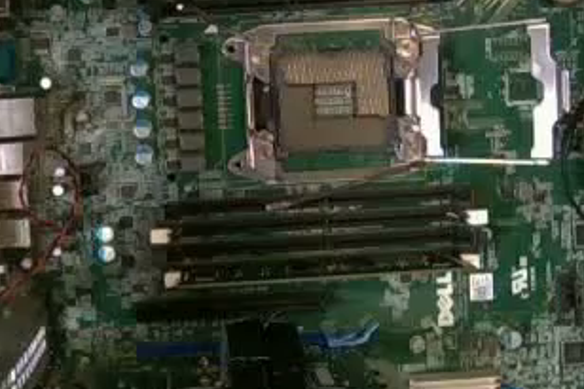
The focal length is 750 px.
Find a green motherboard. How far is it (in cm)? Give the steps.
Position in the image: (135, 86)
Opposite edges: (23, 194), (559, 178)
Size in the image = sqrt((559 - 23)^2 + (194 - 178)^2) = 536 px
Physical size: about 25.8 cm
Depth = focal length * physical size / size in the image = 750 * 25.8 / 536 = 36.1 cm
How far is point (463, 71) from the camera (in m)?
0.359
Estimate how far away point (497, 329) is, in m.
0.363
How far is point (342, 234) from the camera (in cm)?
35.8
